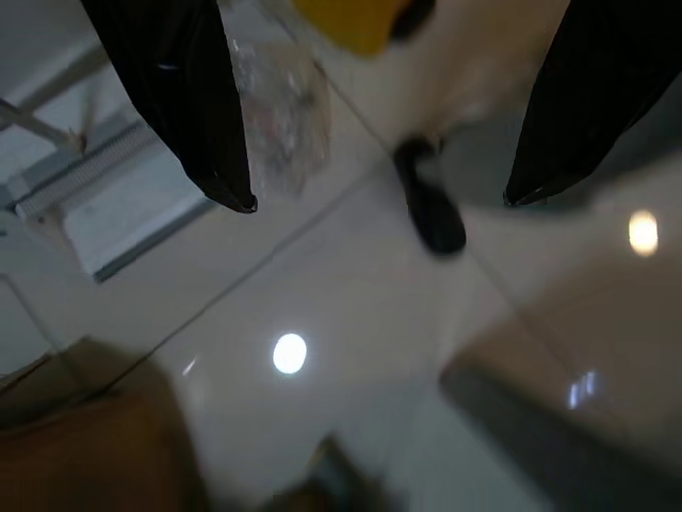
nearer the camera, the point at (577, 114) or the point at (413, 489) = The point at (577, 114).
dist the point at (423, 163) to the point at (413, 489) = 0.469 m.
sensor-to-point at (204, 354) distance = 0.611 m.
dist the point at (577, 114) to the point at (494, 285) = 0.577 m.
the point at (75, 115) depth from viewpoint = 0.552 m.
